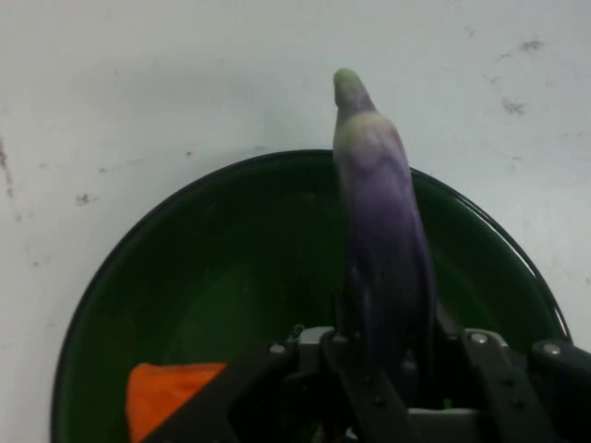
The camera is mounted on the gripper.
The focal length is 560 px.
Estimate the distance from the camera to the point at (332, 273). No need to be exact.
~28 cm.

Estimate, in the real 3D scene, the distance from the point at (562, 82) to the point at (485, 324). No need to be exact.
~14 cm.

Camera distance of the orange chunk at (172, 397)? No need to be exact. Answer "n/a" if you can't see it.
~21 cm.

